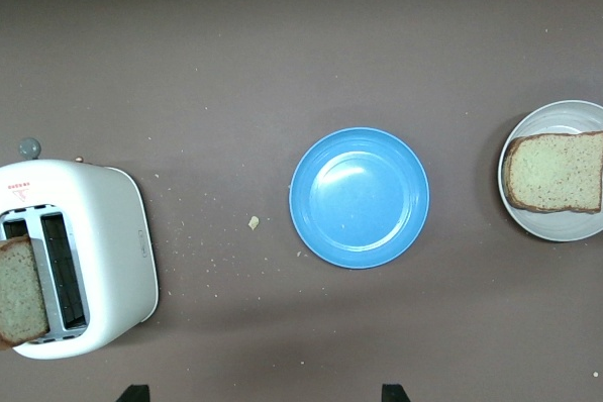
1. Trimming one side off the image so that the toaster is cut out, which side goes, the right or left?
Left.
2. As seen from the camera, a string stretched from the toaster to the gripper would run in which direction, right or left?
Right.
